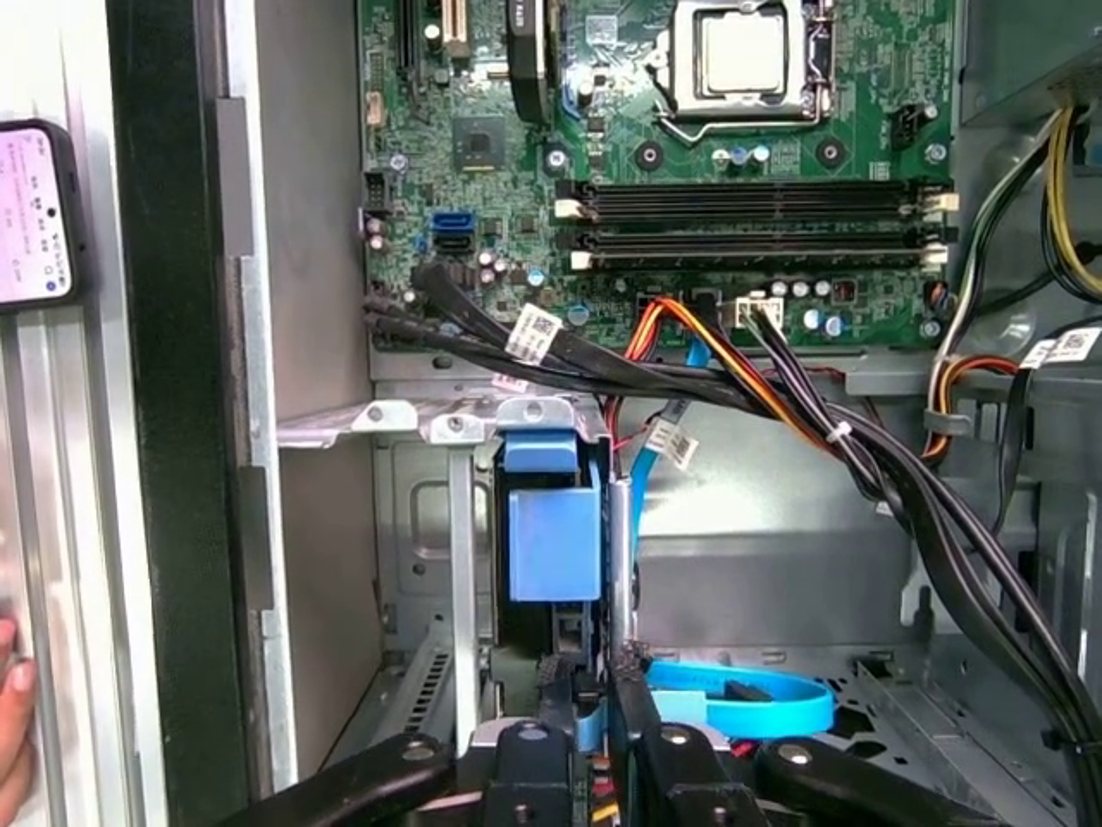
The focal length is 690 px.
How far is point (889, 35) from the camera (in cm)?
27.7
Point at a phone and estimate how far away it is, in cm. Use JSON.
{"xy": [43, 248], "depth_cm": 29.7}
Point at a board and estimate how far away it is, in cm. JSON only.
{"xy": [892, 43], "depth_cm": 27.7}
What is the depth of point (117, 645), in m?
0.331
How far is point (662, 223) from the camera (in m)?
0.277
